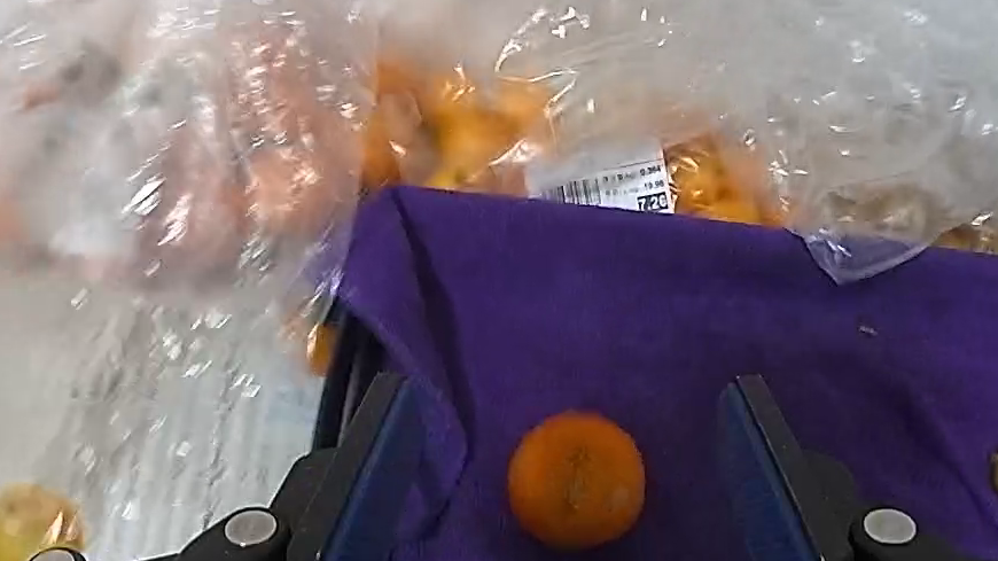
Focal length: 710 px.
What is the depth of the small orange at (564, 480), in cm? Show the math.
True span: about 4.0 cm
Edge pixels: (507, 480), (645, 480)
Span in pixels = 645 - 507 = 138 px
Depth = focal length * true span / span in pixels = 710 * 4.0 / 138 = 20.6 cm
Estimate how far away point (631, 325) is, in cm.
26.4
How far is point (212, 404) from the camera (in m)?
0.214
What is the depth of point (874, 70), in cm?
29.3
